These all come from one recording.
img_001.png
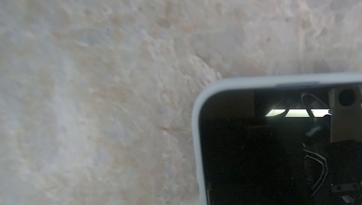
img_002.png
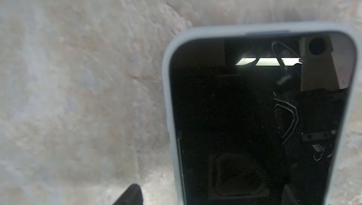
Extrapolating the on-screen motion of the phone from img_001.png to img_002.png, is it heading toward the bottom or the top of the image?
the top
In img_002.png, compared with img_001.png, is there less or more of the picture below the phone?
more
